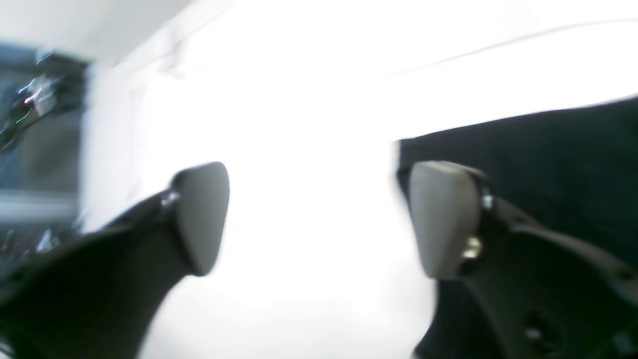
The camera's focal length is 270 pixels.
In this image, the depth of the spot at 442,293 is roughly 0.231 m.
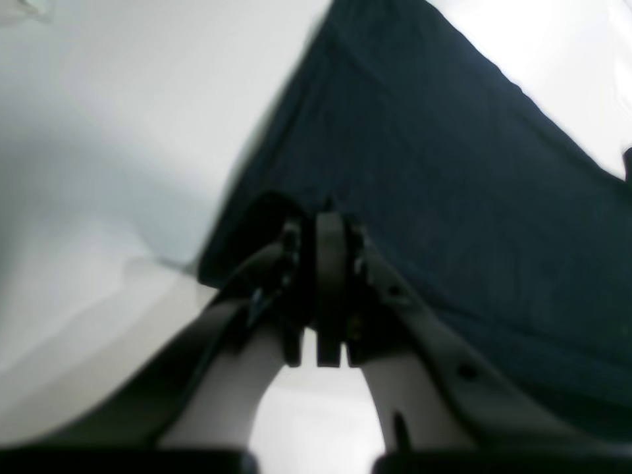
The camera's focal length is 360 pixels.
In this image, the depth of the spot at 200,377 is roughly 0.060 m.
